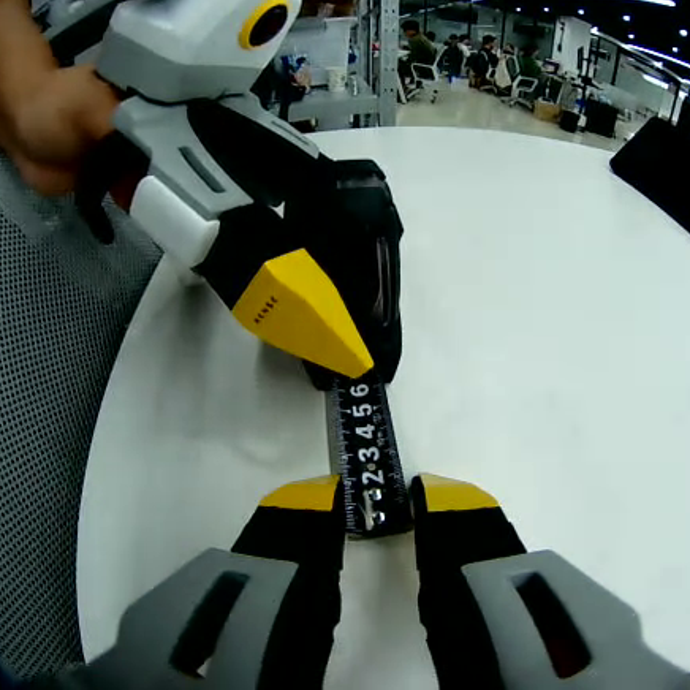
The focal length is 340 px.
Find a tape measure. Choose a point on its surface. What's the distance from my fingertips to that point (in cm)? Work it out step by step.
Where the fingertips would meet: pixel (377, 472), depth ≈ 12.5 cm
Tape measure: pixel (361, 429), depth ≈ 12.6 cm
Forward = object depth - fingertip depth = 12.6 - 12.5 = 0.1 cm
Right of the fingertips ≈ -0.6 cm
Down from the fingertips ≈ -1.9 cm
Total distance = √(forward² + right² + down²) = √(0.1² + (-0.6)² + (-1.9)²) = 2.0 cm
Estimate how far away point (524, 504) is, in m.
0.11
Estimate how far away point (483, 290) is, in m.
0.20
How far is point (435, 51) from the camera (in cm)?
316.1
